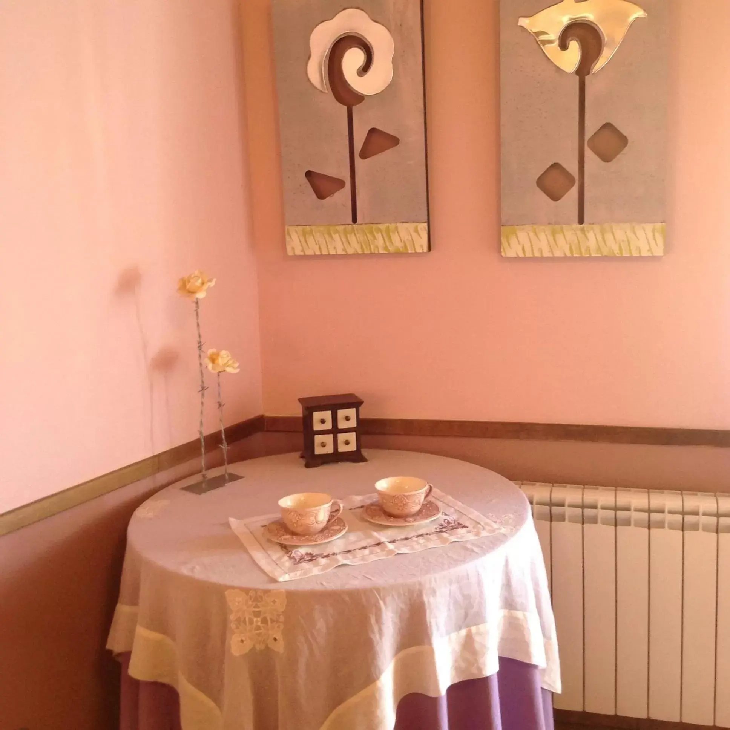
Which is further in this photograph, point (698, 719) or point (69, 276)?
point (698, 719)

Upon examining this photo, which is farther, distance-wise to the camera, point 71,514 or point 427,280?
point 427,280

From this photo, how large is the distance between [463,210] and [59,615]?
1527 millimetres

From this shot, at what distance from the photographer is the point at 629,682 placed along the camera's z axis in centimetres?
190

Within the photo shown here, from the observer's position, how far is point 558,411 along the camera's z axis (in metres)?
2.04

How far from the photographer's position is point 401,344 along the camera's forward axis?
2.15 m

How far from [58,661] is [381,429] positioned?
3.60 feet

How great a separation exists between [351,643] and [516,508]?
0.54 m

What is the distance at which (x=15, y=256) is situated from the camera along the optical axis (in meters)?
1.41

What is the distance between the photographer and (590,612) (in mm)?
1898

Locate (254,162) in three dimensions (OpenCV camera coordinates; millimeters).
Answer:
(-365, -669, 2225)

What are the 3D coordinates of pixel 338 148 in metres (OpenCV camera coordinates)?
(-0.08, -0.67, 2.07)

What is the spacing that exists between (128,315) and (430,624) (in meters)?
1.06

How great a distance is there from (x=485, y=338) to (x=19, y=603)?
1.41m

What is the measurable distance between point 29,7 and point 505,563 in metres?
1.53

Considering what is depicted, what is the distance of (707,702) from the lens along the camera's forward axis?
1.84 metres

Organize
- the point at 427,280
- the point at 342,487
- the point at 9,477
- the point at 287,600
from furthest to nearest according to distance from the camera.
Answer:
the point at 427,280
the point at 342,487
the point at 9,477
the point at 287,600

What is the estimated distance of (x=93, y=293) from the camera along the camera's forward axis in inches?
63.1

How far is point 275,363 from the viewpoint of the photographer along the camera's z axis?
2295 mm

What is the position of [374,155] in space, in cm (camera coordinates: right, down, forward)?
(3, -64, 205)

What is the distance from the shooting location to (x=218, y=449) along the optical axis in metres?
2.10

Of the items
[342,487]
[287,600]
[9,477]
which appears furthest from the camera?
[342,487]

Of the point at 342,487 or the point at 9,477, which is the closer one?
the point at 9,477
